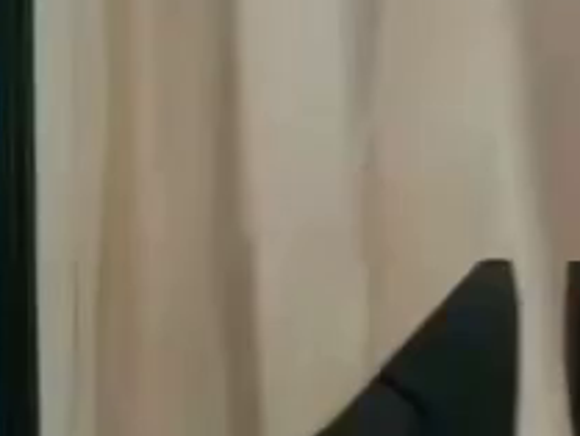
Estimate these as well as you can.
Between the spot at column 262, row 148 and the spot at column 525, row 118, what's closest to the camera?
The spot at column 525, row 118
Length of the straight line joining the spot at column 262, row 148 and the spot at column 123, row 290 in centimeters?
About 6.9 cm
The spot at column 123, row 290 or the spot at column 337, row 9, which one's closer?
The spot at column 337, row 9
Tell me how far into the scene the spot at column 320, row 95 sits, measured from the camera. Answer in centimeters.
About 25.8 cm
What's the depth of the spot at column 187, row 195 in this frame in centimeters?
About 28.7 cm
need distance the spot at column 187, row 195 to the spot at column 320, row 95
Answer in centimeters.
About 5.6 cm
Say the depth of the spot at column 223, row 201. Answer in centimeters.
About 27.8 cm
